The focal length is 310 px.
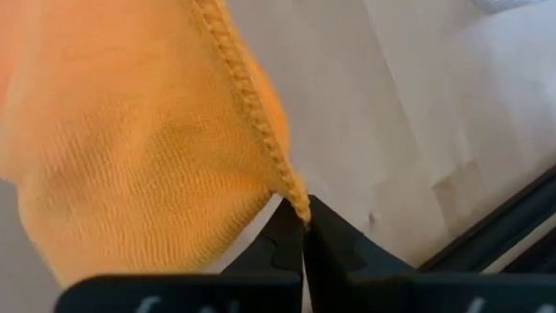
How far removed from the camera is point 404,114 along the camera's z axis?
22.3 cm

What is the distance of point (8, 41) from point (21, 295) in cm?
13.2

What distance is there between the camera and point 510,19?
0.800 feet

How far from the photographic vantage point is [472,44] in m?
0.23

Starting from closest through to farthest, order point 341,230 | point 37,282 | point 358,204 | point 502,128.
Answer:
point 341,230 → point 37,282 → point 358,204 → point 502,128

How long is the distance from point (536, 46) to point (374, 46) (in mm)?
158

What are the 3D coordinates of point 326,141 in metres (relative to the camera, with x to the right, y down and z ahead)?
(0.032, -0.010, 0.206)

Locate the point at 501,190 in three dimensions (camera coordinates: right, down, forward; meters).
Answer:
(0.190, 0.029, 0.256)

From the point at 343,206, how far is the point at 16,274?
194 mm

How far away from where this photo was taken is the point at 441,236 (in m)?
0.24

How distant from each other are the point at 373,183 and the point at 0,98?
0.22 metres

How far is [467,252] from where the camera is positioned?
0.802 ft

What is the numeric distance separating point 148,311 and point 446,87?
253mm

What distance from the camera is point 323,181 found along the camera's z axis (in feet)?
0.68

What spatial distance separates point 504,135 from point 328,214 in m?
0.25

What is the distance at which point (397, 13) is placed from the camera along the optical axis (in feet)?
0.70

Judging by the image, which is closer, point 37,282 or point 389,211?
point 37,282

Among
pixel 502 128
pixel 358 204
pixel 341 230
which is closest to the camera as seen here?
pixel 341 230

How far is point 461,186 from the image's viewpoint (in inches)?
9.58

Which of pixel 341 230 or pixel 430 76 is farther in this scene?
pixel 430 76

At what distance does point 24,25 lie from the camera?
14.6 cm

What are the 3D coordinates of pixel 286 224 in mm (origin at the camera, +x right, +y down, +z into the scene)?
(2, 17, 76)

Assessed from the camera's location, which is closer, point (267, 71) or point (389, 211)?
point (267, 71)
